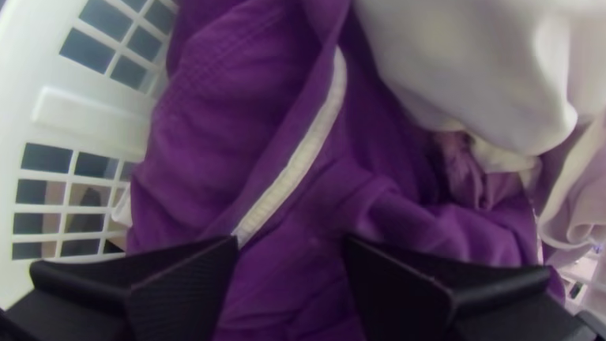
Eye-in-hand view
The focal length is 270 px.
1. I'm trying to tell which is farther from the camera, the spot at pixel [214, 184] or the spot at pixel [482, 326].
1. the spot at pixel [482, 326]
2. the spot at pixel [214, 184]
2
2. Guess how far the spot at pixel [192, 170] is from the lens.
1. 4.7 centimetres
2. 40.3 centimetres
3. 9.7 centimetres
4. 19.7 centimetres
3
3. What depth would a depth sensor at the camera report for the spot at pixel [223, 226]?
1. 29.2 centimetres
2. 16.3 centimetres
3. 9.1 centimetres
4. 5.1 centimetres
3
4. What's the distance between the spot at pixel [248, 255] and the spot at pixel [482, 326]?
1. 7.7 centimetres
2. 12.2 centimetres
1
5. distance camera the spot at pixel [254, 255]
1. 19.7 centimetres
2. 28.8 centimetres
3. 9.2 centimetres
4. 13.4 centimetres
3
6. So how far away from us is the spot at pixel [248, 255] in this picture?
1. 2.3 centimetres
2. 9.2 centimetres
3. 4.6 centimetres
2
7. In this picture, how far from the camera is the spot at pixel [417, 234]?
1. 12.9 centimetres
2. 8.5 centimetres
2
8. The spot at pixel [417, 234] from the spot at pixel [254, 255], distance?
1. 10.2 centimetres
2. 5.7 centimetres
2
